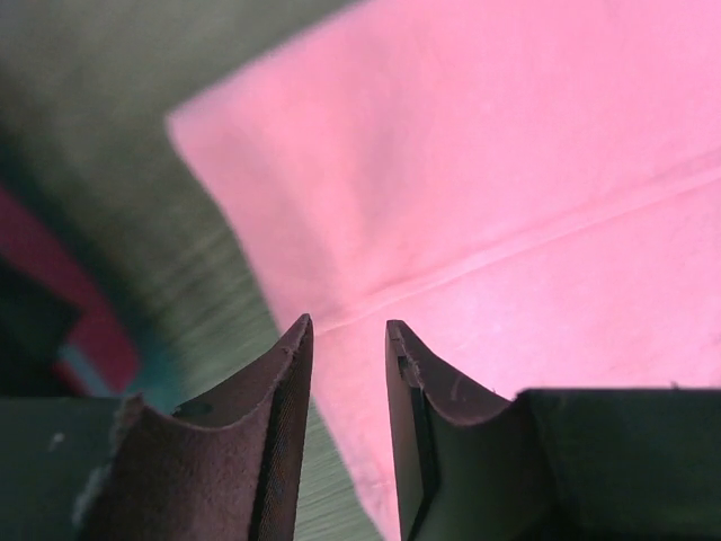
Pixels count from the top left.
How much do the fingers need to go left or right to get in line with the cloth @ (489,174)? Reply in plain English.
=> Roughly 5.9 centimetres to the right.
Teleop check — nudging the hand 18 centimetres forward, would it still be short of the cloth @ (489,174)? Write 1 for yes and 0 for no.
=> 0
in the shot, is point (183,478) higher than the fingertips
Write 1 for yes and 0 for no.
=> 0.
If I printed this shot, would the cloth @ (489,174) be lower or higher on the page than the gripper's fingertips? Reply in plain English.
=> The cloth @ (489,174) is higher in the shot.
